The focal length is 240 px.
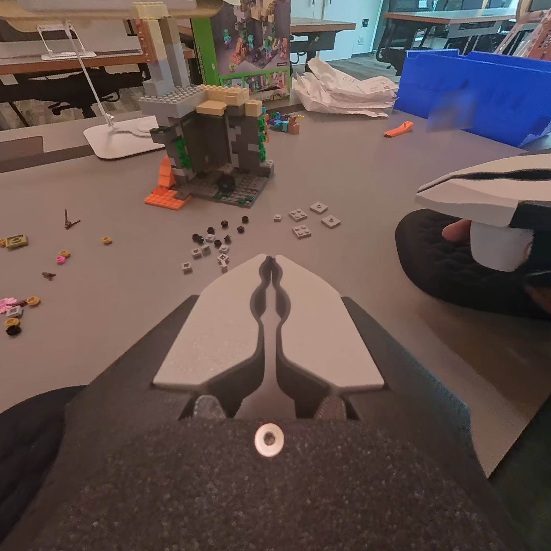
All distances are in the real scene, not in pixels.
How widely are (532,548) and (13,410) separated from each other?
268mm

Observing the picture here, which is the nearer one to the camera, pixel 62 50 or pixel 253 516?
pixel 253 516

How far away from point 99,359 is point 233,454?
0.17m

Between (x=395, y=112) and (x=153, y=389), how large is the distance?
0.69 metres

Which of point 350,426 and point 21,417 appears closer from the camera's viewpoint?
point 350,426

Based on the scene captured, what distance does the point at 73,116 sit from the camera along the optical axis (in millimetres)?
2496

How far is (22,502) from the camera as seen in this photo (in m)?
0.11

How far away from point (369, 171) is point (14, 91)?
1764 mm

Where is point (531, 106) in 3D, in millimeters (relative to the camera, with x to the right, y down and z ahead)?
(414, -273, 389)

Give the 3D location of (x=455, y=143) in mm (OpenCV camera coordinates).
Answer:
(323, -237, 432)

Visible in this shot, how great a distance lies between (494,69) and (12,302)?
721 mm

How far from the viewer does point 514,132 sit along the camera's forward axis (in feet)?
1.37

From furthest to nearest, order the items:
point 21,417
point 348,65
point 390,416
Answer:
point 348,65 > point 21,417 > point 390,416

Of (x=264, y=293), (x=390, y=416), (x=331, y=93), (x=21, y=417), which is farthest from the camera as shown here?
(x=331, y=93)

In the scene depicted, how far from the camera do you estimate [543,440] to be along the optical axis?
0.14m

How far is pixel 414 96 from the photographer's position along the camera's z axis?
516 millimetres

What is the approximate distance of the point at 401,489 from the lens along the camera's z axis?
4.3cm

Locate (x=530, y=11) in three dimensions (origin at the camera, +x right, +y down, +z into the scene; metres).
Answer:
(0.678, -0.703, 0.640)

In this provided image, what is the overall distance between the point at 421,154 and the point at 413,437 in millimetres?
470

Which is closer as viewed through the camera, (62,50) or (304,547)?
(304,547)

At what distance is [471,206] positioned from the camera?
13.9 centimetres

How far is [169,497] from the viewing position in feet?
0.14

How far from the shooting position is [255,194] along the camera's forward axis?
30.8 cm
